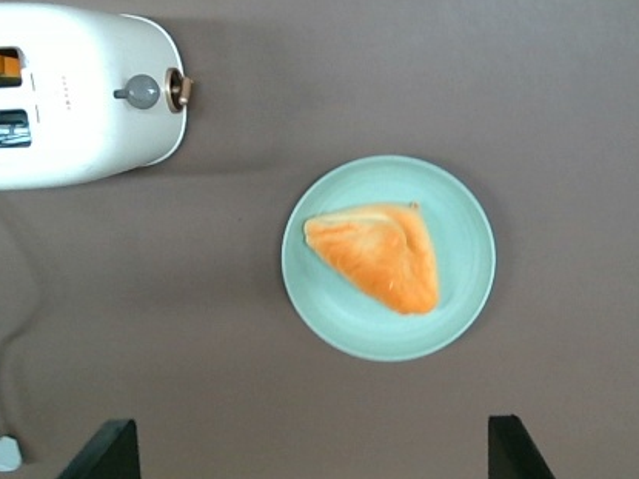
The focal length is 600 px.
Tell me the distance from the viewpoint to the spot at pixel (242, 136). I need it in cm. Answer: Roughly 56 centimeters.
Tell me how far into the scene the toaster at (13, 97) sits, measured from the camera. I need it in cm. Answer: Roughly 42 centimeters.
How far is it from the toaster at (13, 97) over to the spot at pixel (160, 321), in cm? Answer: Roughly 28 centimeters.
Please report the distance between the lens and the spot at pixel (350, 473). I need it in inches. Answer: Roughly 25 inches.
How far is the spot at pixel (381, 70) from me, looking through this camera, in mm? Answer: Roughly 531 millimeters.
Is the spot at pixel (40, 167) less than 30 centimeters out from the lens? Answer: No.
